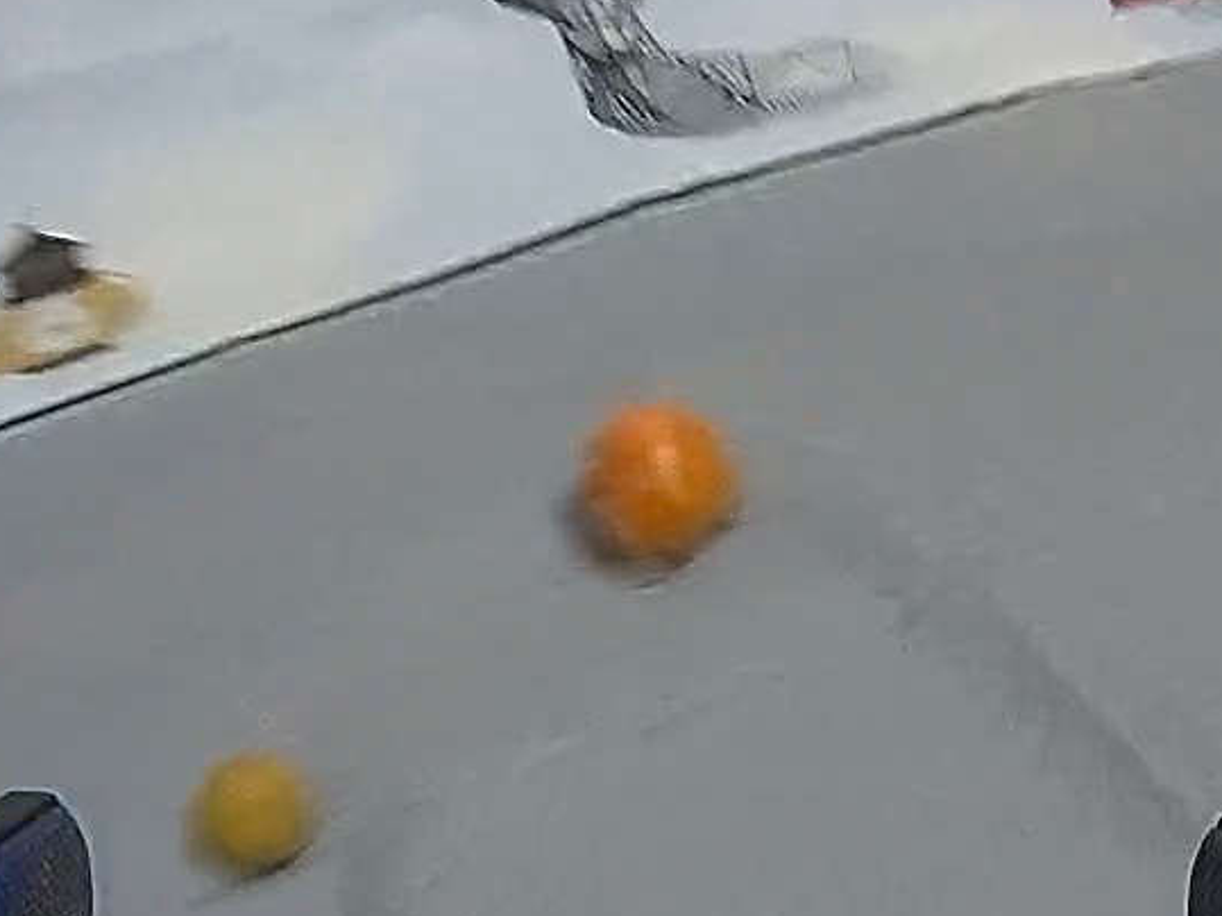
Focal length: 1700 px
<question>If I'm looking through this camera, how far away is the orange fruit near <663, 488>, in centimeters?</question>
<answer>42.1</answer>
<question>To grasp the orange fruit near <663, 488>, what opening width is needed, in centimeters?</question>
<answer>4.0</answer>
